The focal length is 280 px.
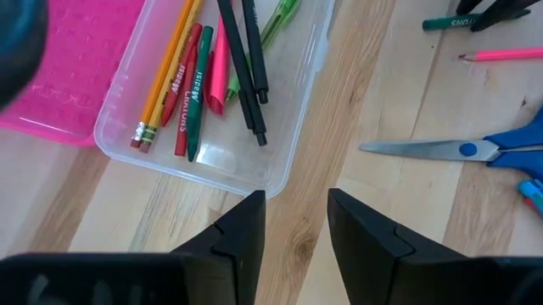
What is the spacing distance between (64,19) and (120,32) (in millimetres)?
52

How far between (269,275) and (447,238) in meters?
0.135

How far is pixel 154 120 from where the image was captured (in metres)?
0.210

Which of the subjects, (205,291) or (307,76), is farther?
(307,76)

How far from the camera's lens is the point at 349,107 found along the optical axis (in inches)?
8.70

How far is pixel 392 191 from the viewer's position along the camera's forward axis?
0.209m

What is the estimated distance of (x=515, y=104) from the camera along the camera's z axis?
218mm

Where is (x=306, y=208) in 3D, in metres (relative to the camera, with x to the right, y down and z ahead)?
(0.025, 0.041, 0.208)

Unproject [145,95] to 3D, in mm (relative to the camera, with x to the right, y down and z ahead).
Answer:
(-100, -47, 213)

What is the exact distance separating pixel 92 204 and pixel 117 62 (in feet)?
0.386

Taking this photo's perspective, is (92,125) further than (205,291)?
Yes

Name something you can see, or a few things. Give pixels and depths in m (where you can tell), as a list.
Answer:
- clear tray (222,162)
- green crayon (198,88): 0.205 m
- yellow pencil (163,71): 0.216 m

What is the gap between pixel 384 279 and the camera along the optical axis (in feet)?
0.204

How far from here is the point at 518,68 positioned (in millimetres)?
223

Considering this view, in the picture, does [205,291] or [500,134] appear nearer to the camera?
[205,291]

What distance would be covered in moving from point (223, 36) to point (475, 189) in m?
0.229

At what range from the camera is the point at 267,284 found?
0.200 m

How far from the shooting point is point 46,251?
0.679 feet
